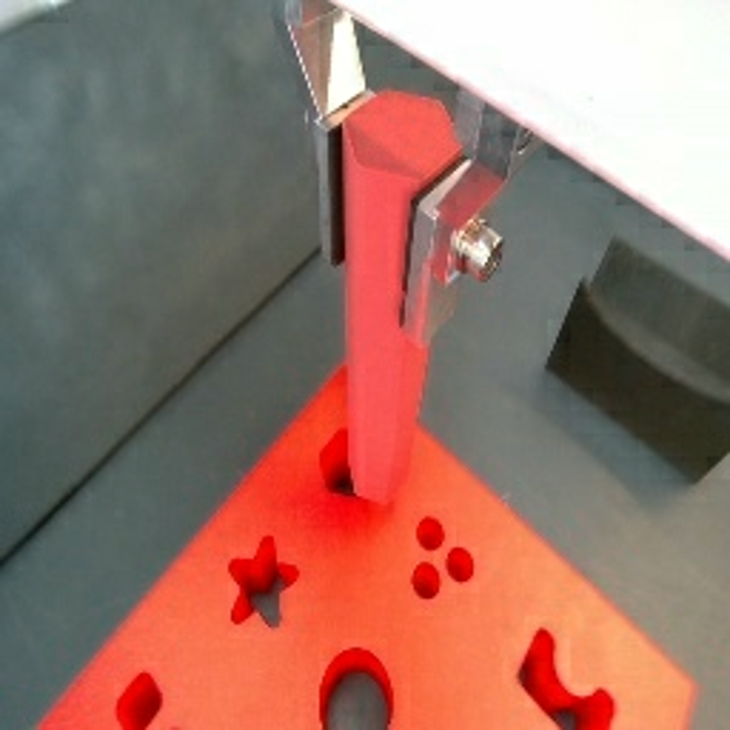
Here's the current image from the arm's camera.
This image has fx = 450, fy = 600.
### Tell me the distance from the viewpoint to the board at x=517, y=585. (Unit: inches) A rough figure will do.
~9 in

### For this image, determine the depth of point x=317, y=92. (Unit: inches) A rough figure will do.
~5 in

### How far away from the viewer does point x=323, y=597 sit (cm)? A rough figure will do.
~24 cm

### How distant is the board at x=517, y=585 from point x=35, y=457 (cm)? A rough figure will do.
~31 cm

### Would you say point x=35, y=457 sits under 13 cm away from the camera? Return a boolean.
false

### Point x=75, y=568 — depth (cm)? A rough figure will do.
~29 cm

